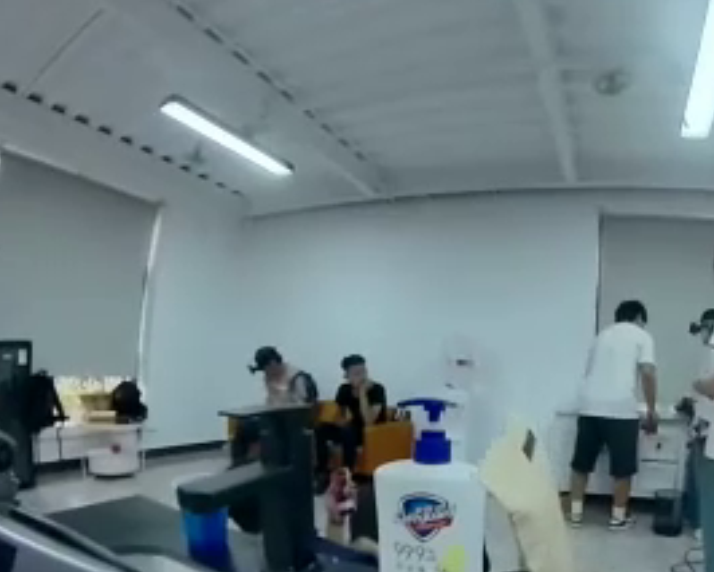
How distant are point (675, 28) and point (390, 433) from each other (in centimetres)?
346.3

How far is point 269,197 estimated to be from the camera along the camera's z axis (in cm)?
499.4

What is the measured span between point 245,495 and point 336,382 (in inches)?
153.25

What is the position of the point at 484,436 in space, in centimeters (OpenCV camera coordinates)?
(102.4, 128.4, 324.3)

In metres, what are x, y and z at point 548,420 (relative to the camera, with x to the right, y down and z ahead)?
(1.511, 1.092, 2.959)

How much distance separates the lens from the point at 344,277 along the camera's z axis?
171.51 inches

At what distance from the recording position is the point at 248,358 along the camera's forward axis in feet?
16.015

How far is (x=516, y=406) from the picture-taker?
3142mm

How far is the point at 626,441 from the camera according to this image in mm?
1959

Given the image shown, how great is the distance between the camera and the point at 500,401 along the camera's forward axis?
127.16 inches

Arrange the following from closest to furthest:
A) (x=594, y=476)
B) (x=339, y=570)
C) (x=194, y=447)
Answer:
1. (x=339, y=570)
2. (x=594, y=476)
3. (x=194, y=447)

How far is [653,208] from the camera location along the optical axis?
2.862 metres

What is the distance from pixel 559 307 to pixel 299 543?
3224 millimetres

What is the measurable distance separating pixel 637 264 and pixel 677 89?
1503 millimetres

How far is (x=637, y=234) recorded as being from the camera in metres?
2.957

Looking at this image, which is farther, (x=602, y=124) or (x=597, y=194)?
(x=597, y=194)

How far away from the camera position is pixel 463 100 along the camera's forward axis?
9.287 ft

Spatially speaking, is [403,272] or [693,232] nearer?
[693,232]

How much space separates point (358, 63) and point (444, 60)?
1.817 feet

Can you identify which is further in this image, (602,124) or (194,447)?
(194,447)

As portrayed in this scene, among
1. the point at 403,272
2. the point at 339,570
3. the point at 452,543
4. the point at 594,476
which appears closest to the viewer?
the point at 452,543

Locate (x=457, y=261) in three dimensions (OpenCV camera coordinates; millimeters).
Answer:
(883, -236, 3723)

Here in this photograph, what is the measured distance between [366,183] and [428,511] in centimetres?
387.3
